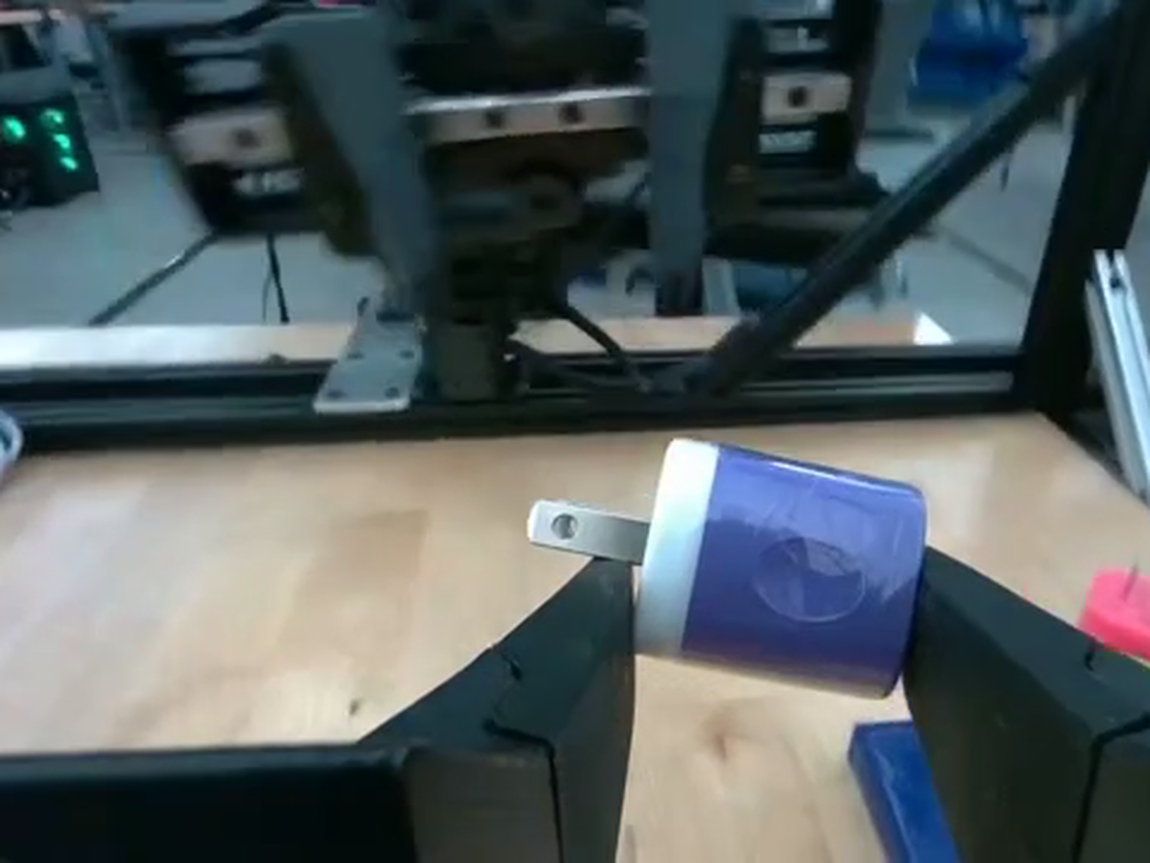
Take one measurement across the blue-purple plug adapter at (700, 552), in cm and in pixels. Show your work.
Physical size ≈ 5.2 cm
Endpoints: (529, 519), (913, 593)
Size in pixels = √((913 - 529)² + (593 - 519)²) = 391 px
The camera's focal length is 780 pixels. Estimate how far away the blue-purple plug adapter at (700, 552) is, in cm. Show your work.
Distance = focal length × physical size / size in pixels = 780 × 5.2 / 391 = 10.4 cm
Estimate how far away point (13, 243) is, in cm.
313.4
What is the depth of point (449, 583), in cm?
33.3
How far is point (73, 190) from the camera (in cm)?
382.4
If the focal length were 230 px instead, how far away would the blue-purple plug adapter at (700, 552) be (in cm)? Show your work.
Distance = focal length × physical size / size in pixels = 230 × 5.2 / 391 = 3.1 cm
